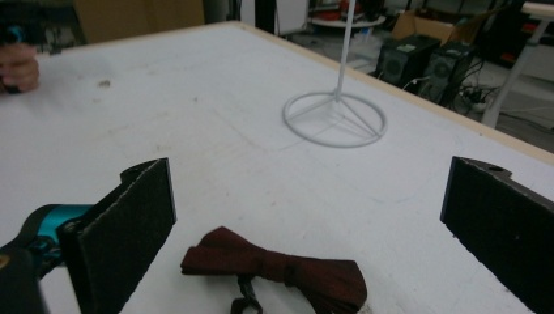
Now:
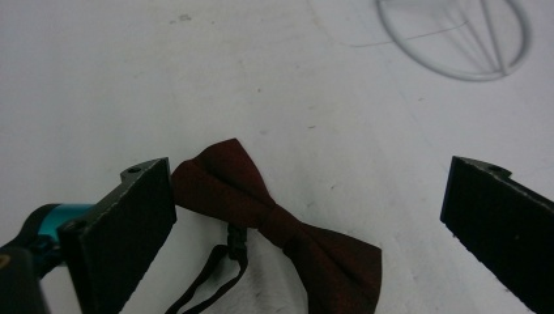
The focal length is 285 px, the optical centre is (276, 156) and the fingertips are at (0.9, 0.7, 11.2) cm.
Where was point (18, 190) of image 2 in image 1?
out of view
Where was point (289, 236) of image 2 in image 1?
[284, 264]
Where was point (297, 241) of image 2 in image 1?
[291, 266]
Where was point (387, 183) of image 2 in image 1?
[340, 221]
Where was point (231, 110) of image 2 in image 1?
[212, 210]
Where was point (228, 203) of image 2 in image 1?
[231, 258]
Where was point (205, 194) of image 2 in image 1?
[215, 259]
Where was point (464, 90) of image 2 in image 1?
[362, 152]
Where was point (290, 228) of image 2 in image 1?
[283, 261]
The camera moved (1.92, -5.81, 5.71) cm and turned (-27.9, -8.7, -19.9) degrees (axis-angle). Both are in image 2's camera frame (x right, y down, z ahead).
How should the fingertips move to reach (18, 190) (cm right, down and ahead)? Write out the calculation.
In image 1: out of view, so can't triangulate
Depth ~ 15.7 cm
Right of the camera = (x - centre x) * depth / focal length = (18 - 276) * 15.7 / 285 = -14.2 cm
Down from the camera = (y - centre y) * depth / focal length = (190 - 156) * 15.7 / 285 = 1.9 cm
From the fingertips = (right, down, depth) - fingertips = (-14.2, 1.9, 15.7) - (0.9, 0.7, 11.2) = (-15.1, 1.2, 4.5) cm
Between the fingers? no
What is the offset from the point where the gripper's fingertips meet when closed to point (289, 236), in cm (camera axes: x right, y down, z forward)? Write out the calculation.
In image 1: (284, 264)
Lens distortion: small
With the camera's turn undone = (284, 264) rotated by (27.9, 8.7, 19.9) degrees = (314, 127)
Disparity in y = 127 - 236 = -109 px
Pixels from centre = 127 - 156 = -29 px
Depth = (focal length * move down - pixels from centre * move ahead) / disparity = (285 * (-5.81) - (-29) * 5.71) / (-109) = (-1655.85 - (-165.59)) / (-109) = -1490.26 / (-109) = 13.7 cm
Right of the camera = (x - centre x) * depth / focal length = (289 - 276) * 13.7 / 285 = 0.6 cm
Down from the camera = (y - centre y) * depth / focal length = (236 - 156) * 13.7 / 285 = 3.8 cm
From the fingertips = (right, down, depth) - fingertips = (0.6, 3.8, 13.7) - (0.9, 0.7, 11.2) = (-0.3, 3.1, 2.5) cm
Between the fingers? no
